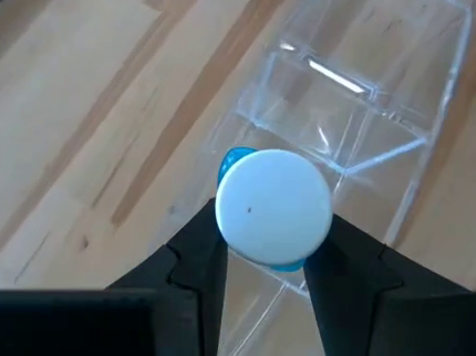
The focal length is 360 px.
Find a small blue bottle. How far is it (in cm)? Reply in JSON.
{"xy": [272, 208], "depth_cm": 7.1}
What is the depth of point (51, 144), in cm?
18.9
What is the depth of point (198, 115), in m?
0.19
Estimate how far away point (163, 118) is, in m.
0.19
